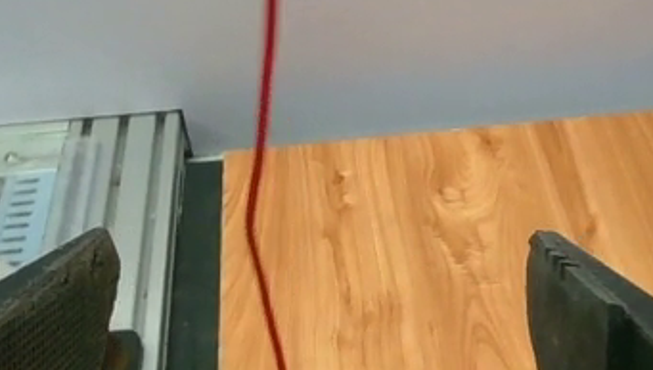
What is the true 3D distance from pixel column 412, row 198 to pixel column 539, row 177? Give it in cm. 9.6 cm
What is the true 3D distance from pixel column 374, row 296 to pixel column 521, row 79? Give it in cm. 24.2 cm
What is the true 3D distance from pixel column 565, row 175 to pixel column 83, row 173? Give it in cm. 36.4 cm
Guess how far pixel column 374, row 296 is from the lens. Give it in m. 0.547 m
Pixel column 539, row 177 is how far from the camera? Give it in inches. 23.8 in
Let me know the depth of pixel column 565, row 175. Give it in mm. 604 mm
